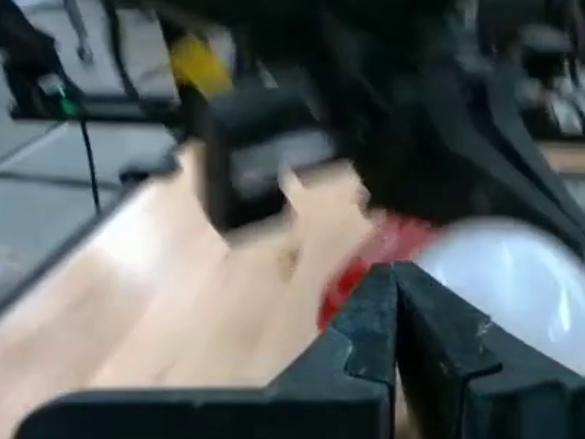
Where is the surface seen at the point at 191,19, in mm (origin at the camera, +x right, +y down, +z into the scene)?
(-36, -73, 176)

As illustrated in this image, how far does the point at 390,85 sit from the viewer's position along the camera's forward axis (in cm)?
15.8

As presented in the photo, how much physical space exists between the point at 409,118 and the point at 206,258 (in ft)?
0.801

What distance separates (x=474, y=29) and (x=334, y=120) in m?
0.067

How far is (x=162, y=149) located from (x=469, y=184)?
0.443 meters

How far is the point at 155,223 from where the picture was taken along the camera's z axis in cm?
41.6

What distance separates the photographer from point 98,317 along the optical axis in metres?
0.330

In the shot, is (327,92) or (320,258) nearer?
(327,92)

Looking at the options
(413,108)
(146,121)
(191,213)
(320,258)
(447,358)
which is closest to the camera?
(447,358)

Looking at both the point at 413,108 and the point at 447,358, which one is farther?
the point at 413,108

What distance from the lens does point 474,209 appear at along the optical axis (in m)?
0.159

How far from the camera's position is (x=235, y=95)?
136mm

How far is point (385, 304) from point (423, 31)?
0.121m

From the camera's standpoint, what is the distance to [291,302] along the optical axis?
0.316 m

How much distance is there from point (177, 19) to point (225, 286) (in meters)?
0.201

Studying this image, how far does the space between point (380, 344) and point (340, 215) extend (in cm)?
32.6

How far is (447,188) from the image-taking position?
16.2cm

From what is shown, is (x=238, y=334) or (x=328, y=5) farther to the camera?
(x=238, y=334)

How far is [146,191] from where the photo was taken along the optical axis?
0.463 metres

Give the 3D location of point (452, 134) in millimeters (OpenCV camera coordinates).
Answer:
(53, -28, 152)

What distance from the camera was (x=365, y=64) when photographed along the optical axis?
0.526 ft

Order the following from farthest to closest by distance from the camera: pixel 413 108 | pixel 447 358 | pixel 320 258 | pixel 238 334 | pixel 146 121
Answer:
pixel 146 121, pixel 320 258, pixel 238 334, pixel 413 108, pixel 447 358

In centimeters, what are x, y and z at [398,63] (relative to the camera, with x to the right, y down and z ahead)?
(3.7, -5.4, 16.1)
